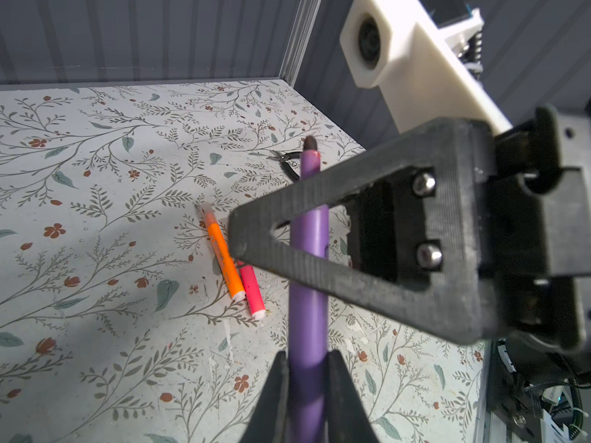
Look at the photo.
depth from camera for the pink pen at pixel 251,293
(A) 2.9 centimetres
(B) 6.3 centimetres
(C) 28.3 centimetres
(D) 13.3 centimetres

C

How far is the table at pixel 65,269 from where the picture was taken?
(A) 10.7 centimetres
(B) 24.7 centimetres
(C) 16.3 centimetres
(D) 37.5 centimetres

B

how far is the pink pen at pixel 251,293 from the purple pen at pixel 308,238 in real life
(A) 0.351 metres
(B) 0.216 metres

B

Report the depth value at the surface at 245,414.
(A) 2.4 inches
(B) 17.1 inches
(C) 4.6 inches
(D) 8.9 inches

D

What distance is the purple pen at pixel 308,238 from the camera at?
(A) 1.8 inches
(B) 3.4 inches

B

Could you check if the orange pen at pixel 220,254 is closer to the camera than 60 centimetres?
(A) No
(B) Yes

B

